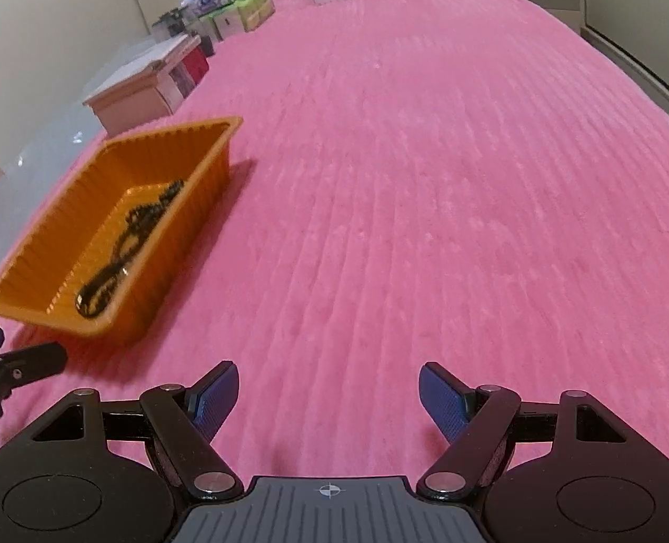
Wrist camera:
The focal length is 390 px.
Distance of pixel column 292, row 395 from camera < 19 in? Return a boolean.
True
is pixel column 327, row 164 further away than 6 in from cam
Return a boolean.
True
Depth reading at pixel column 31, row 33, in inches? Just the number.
35.6
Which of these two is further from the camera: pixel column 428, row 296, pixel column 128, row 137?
pixel column 128, row 137
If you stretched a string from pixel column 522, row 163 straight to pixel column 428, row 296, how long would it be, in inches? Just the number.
6.0
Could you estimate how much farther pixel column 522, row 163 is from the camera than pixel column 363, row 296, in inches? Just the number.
1.8
